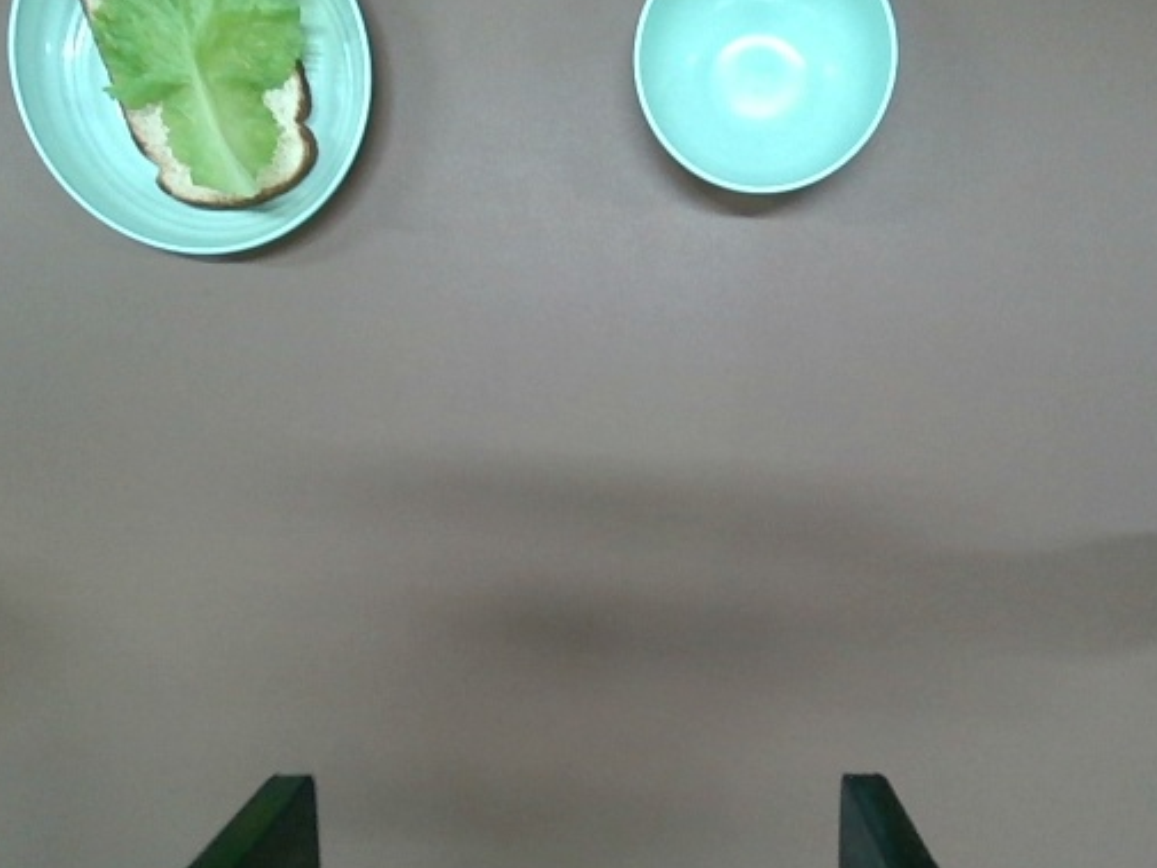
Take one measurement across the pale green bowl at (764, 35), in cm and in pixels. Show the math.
Actual size ≈ 13.4 cm
Opposite edges: (635, 54), (896, 54)
Size in pixels = 896 − 635 = 261 px
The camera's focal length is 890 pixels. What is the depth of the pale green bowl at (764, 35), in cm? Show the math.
Depth = focal length × actual size ÷ size in pixels = 890 × 13.4 ÷ 261 = 45.7 cm
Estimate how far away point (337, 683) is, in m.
0.57
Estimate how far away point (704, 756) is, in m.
0.58
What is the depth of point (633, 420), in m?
0.54
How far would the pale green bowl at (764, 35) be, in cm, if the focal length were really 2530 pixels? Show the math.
Depth = focal length × actual size ÷ size in pixels = 2530 × 13.4 ÷ 261 = 129.9 cm
